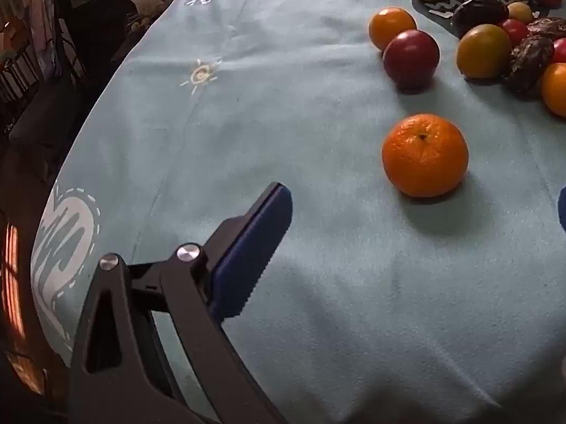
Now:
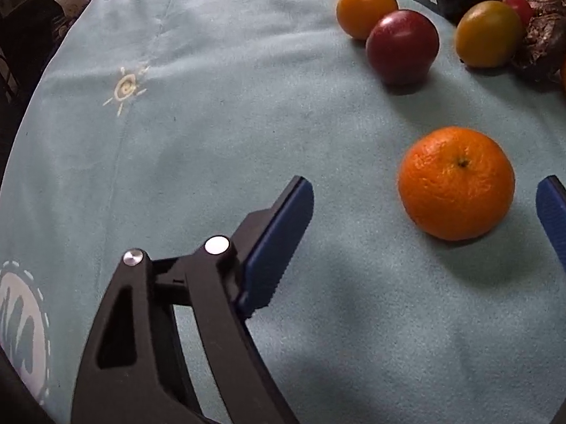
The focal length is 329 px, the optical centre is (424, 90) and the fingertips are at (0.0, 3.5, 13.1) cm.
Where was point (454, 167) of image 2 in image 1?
[416, 138]
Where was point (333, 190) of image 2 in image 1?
[341, 156]
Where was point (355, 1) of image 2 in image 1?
[382, 22]
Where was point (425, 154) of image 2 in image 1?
[399, 128]
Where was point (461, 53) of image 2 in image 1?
[459, 66]
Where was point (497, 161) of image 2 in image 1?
[450, 138]
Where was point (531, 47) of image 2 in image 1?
[512, 62]
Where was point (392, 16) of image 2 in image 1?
[404, 34]
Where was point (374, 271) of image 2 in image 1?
[354, 211]
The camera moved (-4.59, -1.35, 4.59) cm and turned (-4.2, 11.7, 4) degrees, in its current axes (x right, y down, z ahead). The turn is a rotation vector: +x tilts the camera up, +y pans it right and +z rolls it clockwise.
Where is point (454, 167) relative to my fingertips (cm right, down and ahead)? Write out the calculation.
In image 1: (416, 138)
Lens distortion: small
Without the rotation = (416, 138) rotated by (4.2, -11.7, -4) degrees = (350, 117)
Shift in x = 350 - 454 = -104 px
Pixels from centre = 350 - 424 = -74 px
Depth = (focal length · move right - pixels from centre · move ahead) / shift = (329 · (-4.59) - (-74) · 4.59) / (-104) = (-1510.11 - (-339.66)) / (-104) = -1170.45 / (-104) = 11.3 cm
Right of the camera = (x - centre x) · depth / focal length = (454 - 424) · 11.3 / 329 = 1.0 cm
Down from the camera = (y - centre y) · depth / focal length = (167 - 90) · 11.3 / 329 = 2.6 cm
Offset = (right, down, depth) - fingertips = (1.0, 2.6, 11.3) - (0.0, 3.5, 13.1) = (1.0, -0.9, -1.8) cm
Between the fingers? maybe
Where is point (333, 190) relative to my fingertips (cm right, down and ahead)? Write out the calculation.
In image 1: (341, 156)
Lens distortion: small
Without the rotation = (341, 156) rotated by (4.2, -11.7, -4) degrees = (271, 144)
Shift in x = 271 - 333 = -62 px
Pixels from centre = 271 - 424 = -153 px
Depth = (focal length · move right - pixels from centre · move ahead) / shift = (329 · (-4.59) - (-153) · 4.59) / (-62) = (-1510.11 - (-702.27)) / (-62) = -807.84 / (-62) = 13.0 cm
Right of the camera ≈ -3.8 cm
Down from the camera ≈ 4.2 cm
Offset = (right, down, depth) - fingertips = (-3.8, 4.2, 13.0) - (0.0, 3.5, 13.1) = (-3.8, 0.7, -0.1) cm
Between the fingers? maybe
